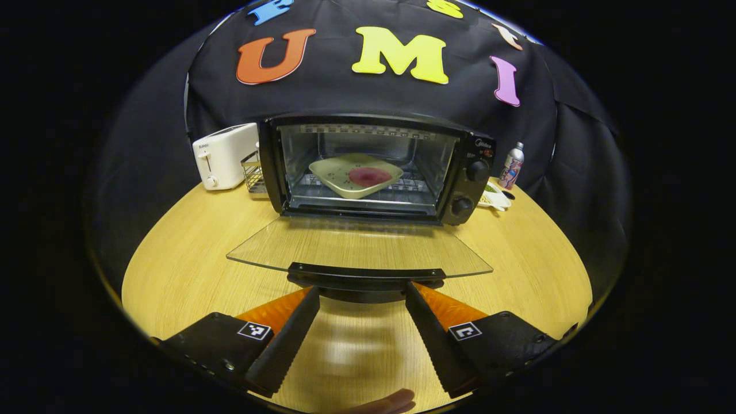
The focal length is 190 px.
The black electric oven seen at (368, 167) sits 35 cm from the camera.
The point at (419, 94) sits 49 cm from the camera.
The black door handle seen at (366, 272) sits 15 cm from the camera.
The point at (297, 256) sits 25 cm from the camera.
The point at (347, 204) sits 30 cm from the camera.
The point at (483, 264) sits 24 cm from the camera.
